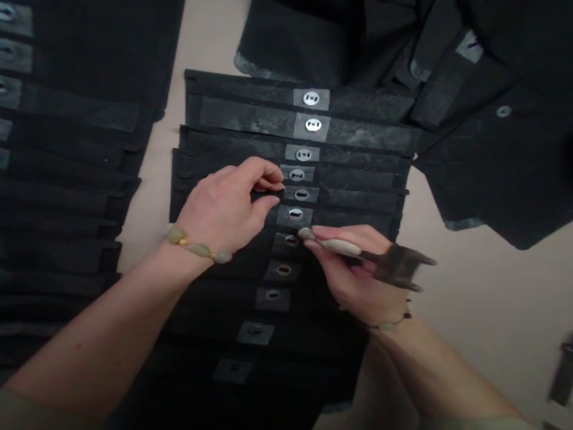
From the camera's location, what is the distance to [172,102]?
22.1 cm

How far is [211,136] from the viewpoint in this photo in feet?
0.758

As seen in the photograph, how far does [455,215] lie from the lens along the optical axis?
1.052 feet

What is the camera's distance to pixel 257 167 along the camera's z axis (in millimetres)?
195

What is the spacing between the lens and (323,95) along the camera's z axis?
25.1 centimetres

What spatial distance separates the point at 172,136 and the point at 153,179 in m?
0.063

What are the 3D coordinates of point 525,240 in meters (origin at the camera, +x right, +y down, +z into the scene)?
(0.325, 0.046, 0.351)

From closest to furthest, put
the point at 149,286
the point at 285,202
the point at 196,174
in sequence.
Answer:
the point at 149,286 < the point at 196,174 < the point at 285,202

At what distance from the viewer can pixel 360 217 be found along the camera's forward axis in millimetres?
288

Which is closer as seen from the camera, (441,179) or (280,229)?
(280,229)

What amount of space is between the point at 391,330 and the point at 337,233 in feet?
0.410

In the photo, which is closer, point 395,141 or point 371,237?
point 371,237

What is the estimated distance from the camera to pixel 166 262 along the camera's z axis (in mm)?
173

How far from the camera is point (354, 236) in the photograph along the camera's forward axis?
203 mm

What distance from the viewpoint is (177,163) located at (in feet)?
0.743

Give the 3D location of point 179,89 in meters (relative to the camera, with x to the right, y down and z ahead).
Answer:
(-0.108, -0.170, 0.220)

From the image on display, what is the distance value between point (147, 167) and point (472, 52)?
409 mm

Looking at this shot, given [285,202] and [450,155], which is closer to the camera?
[285,202]

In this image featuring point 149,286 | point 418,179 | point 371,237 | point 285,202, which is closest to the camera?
point 149,286

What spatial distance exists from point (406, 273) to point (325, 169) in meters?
0.168

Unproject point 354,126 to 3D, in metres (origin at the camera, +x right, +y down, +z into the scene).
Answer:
(0.077, -0.136, 0.268)

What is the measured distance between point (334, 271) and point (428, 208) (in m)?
0.183

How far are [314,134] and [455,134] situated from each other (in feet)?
0.582
